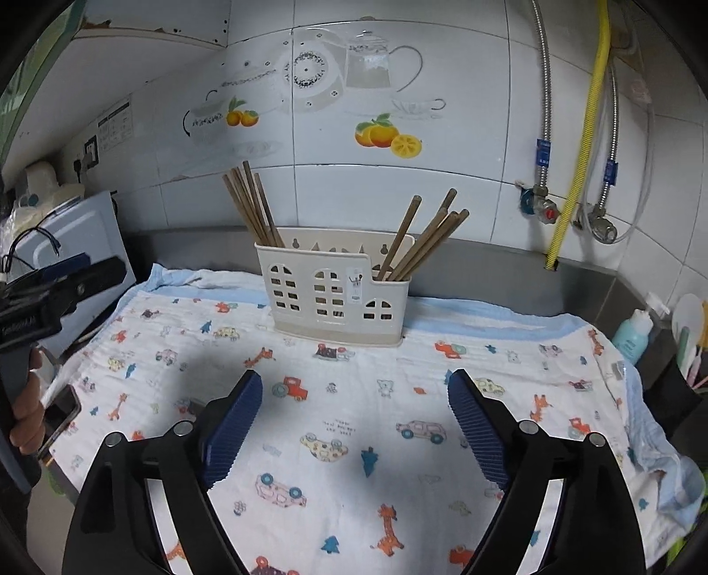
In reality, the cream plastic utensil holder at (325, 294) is 186 mm wide.
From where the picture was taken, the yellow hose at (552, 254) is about 376 mm away.
